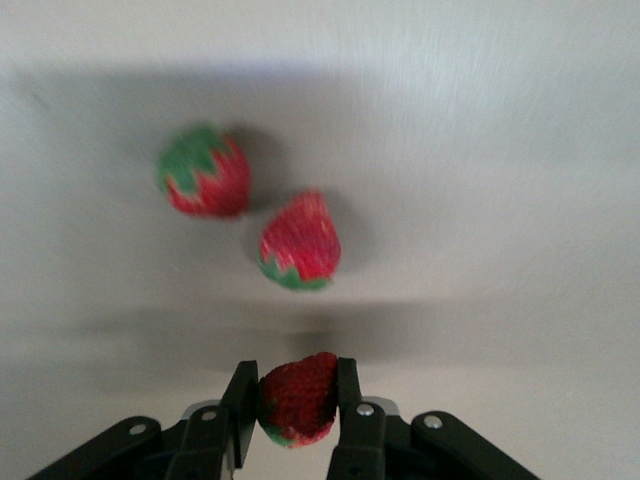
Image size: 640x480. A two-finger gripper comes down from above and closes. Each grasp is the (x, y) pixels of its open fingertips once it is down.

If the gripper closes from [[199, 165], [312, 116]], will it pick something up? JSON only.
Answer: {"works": false, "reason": "misses"}

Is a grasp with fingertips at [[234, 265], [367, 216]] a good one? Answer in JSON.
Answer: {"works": true}

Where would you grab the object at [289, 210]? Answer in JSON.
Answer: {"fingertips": [[246, 258], [352, 217]]}

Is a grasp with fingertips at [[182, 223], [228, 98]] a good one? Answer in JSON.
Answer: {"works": true}

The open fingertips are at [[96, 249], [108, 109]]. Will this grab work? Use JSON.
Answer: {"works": false, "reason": "misses"}

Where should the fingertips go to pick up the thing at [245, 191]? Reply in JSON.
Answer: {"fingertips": [[182, 228], [238, 96]]}

